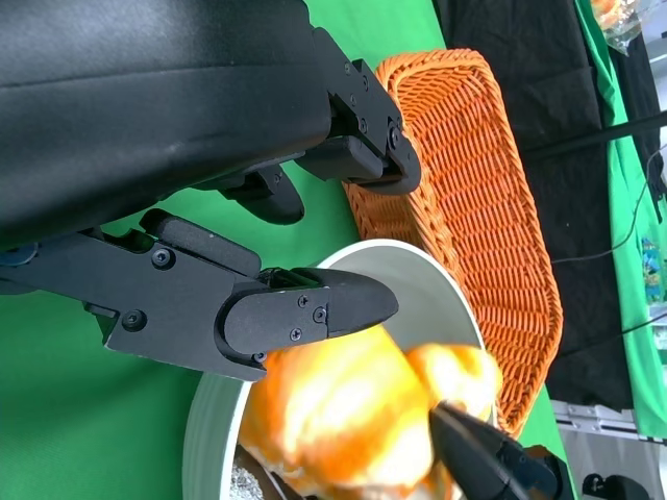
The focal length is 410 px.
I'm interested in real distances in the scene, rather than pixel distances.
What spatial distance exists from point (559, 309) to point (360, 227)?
0.23 metres

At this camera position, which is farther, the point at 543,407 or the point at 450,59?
the point at 543,407

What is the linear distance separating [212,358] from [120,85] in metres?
0.07

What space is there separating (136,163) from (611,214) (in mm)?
908

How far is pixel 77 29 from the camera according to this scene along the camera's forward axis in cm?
6.3

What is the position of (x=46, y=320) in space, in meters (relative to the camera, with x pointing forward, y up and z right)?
(0.180, -0.031, -0.132)

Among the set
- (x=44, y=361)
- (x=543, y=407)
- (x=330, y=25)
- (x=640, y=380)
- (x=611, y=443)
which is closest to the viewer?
(x=44, y=361)

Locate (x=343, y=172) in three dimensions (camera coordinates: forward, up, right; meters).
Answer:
(0.150, 0.029, 0.001)

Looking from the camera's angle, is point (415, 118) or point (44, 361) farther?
point (415, 118)

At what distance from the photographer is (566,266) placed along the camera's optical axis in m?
0.86

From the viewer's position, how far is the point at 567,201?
81.8 cm

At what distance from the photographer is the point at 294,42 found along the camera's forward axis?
0.10 m

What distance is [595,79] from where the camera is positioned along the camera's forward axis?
2.461 feet

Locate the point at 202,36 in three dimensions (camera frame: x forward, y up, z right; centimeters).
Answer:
(7.7, 4.1, -2.6)

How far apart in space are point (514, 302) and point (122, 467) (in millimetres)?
375

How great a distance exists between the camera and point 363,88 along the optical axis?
0.14 metres

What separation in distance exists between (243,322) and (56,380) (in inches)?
5.08

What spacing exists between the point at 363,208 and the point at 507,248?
0.18 meters

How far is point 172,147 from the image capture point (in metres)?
0.07

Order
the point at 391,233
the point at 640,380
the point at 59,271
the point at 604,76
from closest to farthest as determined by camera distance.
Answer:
the point at 59,271, the point at 391,233, the point at 604,76, the point at 640,380

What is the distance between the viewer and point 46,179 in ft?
0.20

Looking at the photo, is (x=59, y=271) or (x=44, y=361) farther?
(x=44, y=361)

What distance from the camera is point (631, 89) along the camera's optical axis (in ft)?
2.84
